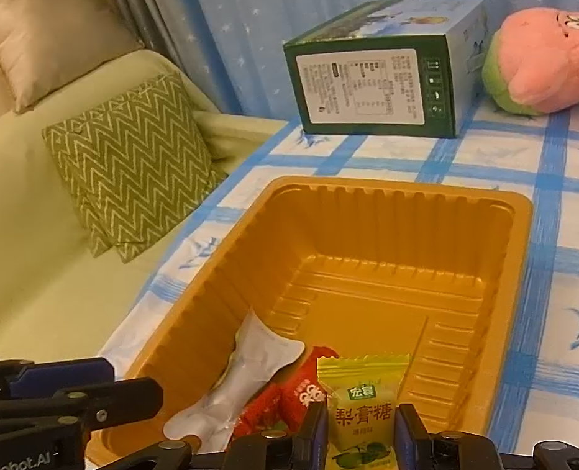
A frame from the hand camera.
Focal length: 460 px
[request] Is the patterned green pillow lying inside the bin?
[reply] No, it's on the sofa.
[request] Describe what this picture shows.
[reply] A gripper holds a small yellow packet over an orange-yellow bin containing a red package and a whitish item, on a blue-and-white checked cloth with a box and a plush toy behind it and a sofa with pillows to the left.
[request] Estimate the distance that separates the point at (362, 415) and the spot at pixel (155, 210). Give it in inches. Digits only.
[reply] 44.5
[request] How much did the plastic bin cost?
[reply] Can't tell from the photo.
